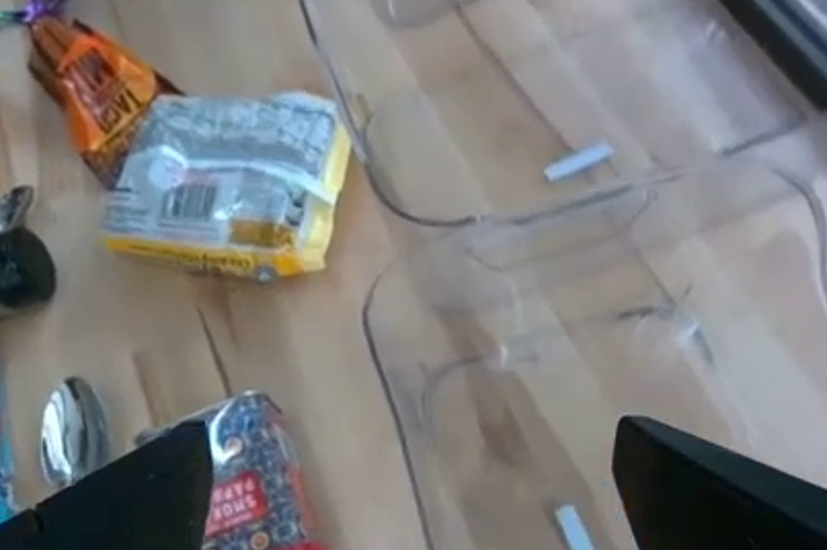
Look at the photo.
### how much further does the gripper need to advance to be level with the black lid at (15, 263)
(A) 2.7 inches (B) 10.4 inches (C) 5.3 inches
B

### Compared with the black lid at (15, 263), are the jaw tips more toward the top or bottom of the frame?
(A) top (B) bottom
B

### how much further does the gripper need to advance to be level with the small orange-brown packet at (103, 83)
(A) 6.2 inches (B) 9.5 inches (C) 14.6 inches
C

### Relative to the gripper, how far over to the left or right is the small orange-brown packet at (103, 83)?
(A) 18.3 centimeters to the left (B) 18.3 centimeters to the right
A

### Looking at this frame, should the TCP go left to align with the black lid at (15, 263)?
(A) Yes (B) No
A

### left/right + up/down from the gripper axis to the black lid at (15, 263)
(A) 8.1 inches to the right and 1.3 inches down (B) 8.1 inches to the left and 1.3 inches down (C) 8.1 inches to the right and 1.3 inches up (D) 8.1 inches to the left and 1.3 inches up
B

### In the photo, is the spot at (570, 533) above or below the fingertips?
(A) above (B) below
B

